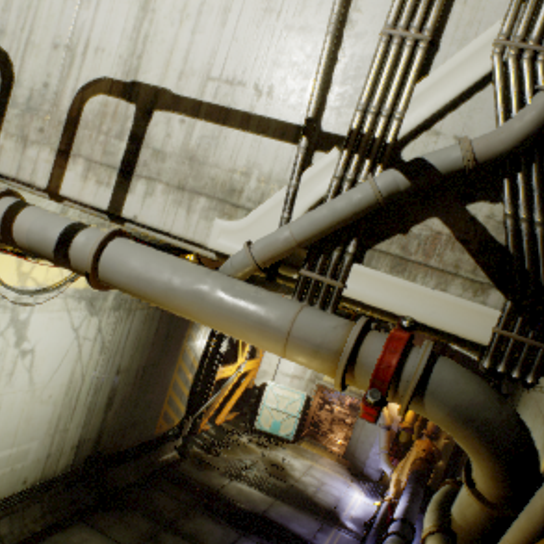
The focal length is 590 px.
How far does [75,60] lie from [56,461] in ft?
31.0

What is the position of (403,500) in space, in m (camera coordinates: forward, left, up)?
(14.77, -3.21, -5.69)

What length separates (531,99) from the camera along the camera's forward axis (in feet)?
15.5

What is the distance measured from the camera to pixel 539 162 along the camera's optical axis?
4.81m

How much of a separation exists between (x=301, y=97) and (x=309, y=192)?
2.98 ft

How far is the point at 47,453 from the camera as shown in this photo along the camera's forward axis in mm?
12299

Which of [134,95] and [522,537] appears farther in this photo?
[134,95]

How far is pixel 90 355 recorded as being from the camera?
12636 millimetres

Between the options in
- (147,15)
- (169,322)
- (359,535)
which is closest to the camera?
(147,15)

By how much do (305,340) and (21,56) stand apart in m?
4.70

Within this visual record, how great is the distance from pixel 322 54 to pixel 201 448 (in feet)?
53.8

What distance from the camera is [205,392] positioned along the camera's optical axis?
19.7 metres

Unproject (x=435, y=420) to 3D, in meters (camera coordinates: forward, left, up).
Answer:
(4.63, -1.24, -1.15)

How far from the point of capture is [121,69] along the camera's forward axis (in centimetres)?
622

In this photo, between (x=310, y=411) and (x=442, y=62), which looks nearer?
(x=442, y=62)

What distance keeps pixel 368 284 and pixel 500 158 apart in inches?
55.9

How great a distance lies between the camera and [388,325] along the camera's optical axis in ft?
74.2

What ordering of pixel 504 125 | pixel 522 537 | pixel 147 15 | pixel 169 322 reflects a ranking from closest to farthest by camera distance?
1. pixel 522 537
2. pixel 504 125
3. pixel 147 15
4. pixel 169 322

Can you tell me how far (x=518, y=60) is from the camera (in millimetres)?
5021

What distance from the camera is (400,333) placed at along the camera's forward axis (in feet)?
15.6

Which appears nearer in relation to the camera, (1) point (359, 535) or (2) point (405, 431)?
(1) point (359, 535)

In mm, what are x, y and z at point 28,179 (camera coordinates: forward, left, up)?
(6551, 2755, 1034)

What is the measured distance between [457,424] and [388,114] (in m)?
2.60
